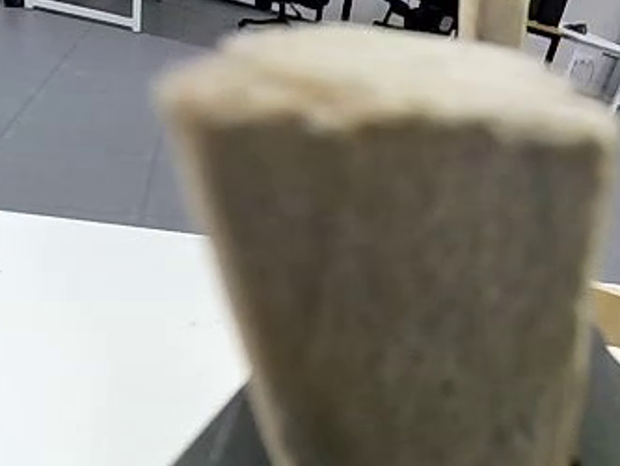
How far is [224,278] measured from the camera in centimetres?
4.9

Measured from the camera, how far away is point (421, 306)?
47mm

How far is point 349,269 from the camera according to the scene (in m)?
0.046

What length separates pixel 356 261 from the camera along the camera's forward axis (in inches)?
1.81

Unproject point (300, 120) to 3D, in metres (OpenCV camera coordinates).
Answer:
(-0.001, -0.008, 0.043)

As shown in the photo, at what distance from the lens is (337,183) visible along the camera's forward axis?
0.044 m

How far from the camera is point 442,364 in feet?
0.158

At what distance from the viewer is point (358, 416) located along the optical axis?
0.051 meters

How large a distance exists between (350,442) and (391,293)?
0.016 metres

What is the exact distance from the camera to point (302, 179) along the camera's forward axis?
4.4 centimetres

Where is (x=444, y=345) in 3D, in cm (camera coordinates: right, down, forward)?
(1.2, 1.0, 4.8)

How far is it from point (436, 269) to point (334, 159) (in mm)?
12

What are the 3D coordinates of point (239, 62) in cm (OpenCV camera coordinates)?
(-0.6, -1.4, 5.0)

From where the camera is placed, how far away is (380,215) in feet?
0.146
